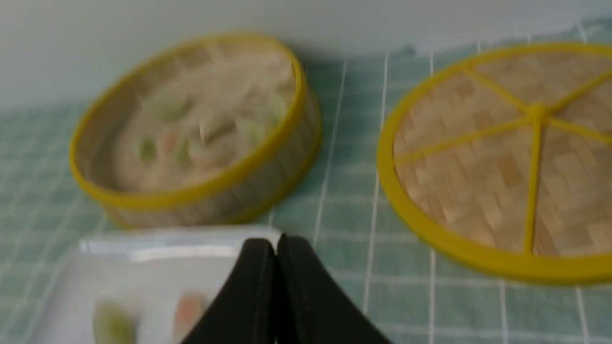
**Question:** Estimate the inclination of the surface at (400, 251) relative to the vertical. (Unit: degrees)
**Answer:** Around 90 deg.

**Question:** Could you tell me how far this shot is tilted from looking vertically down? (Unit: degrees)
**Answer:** Around 44 deg.

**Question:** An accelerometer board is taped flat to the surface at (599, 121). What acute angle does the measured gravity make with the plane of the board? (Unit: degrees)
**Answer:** Around 85 deg.

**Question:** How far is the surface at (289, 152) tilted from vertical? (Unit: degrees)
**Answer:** Around 1 deg.

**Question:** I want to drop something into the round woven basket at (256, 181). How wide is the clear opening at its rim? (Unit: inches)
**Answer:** Around 9.8 inches.

